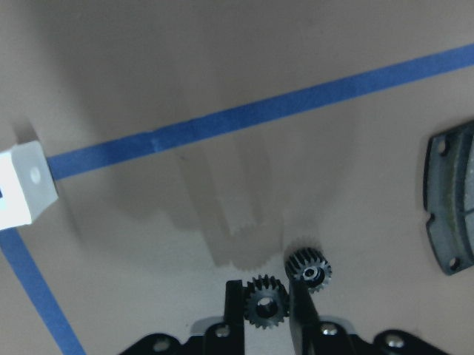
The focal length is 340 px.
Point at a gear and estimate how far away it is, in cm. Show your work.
Pixel: (265, 306)
Edge pixels: (266, 275), (266, 326)
Apparent size = 326 - 275 = 51 px
Actual size ~ 2.3 cm
Distance from the camera = focal length * actual size / apparent size = 340 * 2.3 / 51 = 15.3 cm
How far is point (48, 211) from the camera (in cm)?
14.6
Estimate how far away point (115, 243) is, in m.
0.157
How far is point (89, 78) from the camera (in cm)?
13.2
